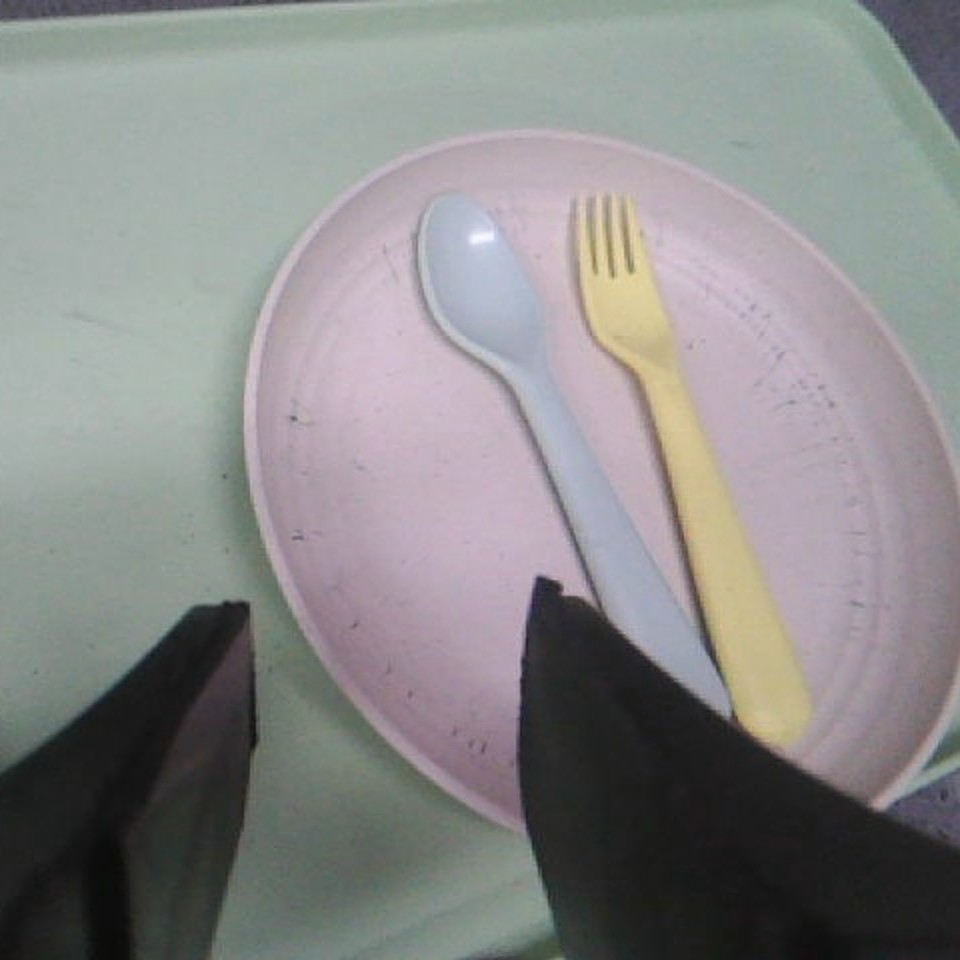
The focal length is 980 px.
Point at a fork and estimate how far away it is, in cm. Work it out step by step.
Pixel: (629, 319)
Endpoints: (588, 199), (784, 743)
Apparent size = sqrt((784 - 588)**2 + (743 - 199)**2) = 578 px
True size ~ 16.3 cm
Depth = focal length * true size / apparent size = 980 * 16.3 / 578 = 27.6 cm
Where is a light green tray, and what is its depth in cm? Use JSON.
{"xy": [41, 219], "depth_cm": 26.0}
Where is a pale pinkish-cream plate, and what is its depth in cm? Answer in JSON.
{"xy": [411, 519], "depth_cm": 25.1}
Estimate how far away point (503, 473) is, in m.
0.264
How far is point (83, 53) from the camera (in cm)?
28.0
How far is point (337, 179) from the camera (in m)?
0.292
